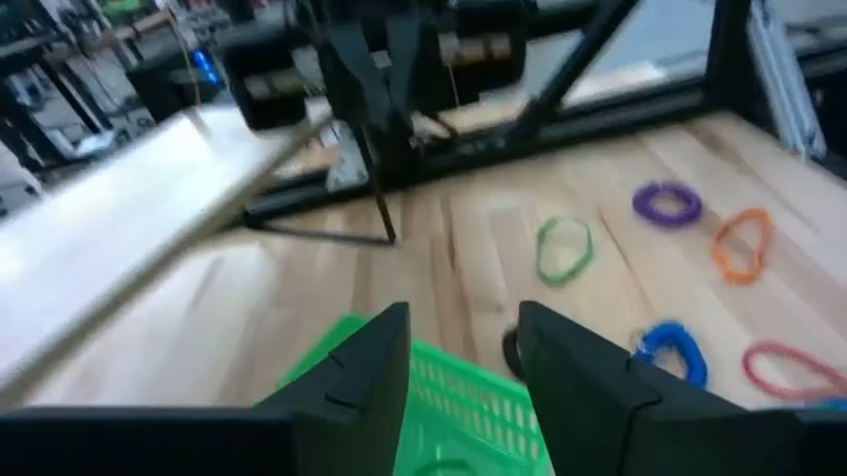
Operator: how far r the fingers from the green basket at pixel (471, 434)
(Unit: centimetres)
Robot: 16.9
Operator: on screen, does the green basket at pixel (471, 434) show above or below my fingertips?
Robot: below
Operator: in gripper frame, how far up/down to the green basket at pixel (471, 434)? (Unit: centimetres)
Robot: down by 13.5
